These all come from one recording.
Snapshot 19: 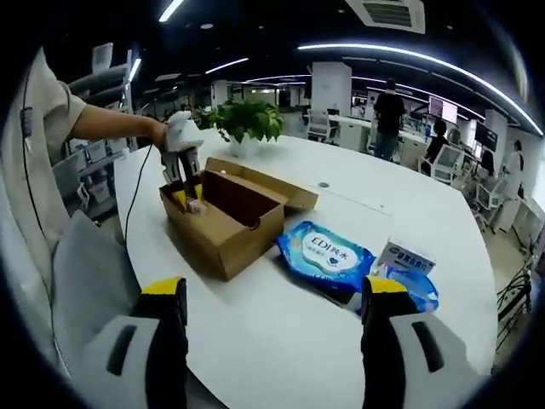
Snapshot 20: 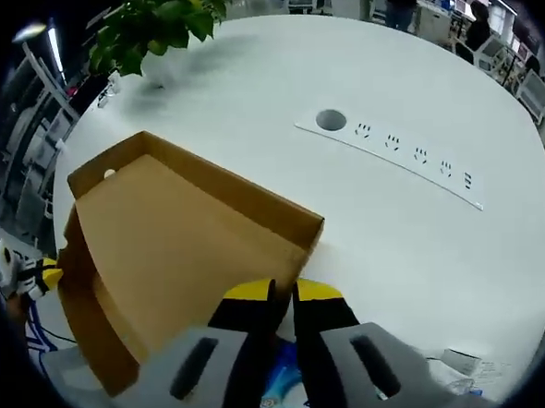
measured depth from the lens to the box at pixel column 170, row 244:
0.172 metres
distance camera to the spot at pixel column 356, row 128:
0.222 metres
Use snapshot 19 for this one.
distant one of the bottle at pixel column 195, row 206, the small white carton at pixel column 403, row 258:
the bottle
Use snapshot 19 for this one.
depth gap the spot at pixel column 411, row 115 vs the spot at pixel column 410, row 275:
3.441 metres
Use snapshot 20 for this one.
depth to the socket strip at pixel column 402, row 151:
0.196 metres
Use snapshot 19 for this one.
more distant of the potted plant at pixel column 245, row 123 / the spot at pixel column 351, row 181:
the potted plant at pixel column 245, row 123
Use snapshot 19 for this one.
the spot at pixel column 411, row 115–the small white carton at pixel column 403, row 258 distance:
5.756 metres
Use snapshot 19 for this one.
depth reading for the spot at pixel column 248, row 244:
0.294 metres
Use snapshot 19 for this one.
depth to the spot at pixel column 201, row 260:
0.324 metres
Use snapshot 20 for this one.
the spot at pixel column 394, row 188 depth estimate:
0.184 metres
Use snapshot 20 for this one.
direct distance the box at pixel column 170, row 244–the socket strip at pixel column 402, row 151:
0.282 metres
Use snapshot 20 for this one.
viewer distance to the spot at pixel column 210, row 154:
0.256 metres
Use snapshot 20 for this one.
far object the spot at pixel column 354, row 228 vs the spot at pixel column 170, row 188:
the spot at pixel column 170, row 188
